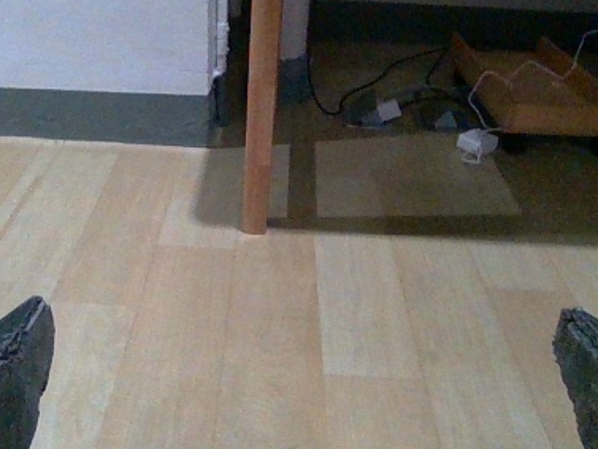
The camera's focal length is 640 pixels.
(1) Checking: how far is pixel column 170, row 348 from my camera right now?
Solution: Approximately 792 mm.
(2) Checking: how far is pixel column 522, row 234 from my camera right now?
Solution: Approximately 1069 mm.
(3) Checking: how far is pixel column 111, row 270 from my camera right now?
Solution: Approximately 898 mm.
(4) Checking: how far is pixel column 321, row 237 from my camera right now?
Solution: Approximately 1017 mm.
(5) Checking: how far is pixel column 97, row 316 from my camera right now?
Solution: Approximately 823 mm.
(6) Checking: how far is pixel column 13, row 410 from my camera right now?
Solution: Approximately 84 mm.
